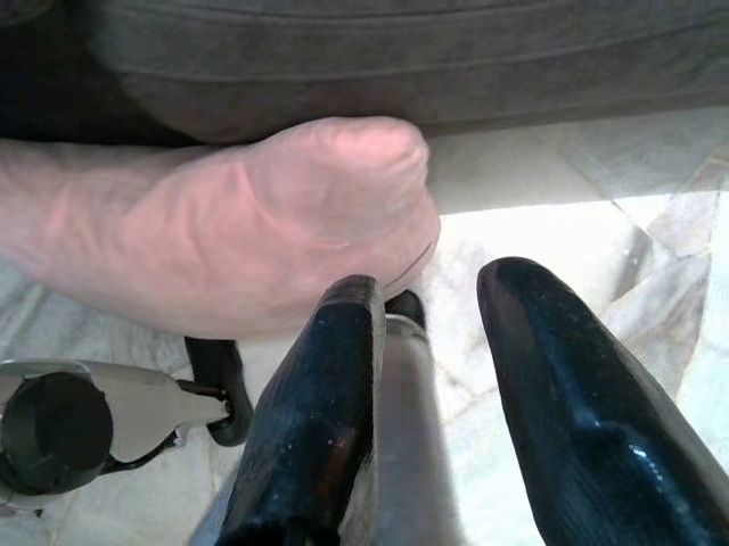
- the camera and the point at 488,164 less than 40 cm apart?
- no
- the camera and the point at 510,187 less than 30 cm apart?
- no
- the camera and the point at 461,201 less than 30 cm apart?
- no
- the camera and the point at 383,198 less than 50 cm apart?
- yes
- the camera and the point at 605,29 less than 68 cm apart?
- yes
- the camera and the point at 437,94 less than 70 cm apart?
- yes
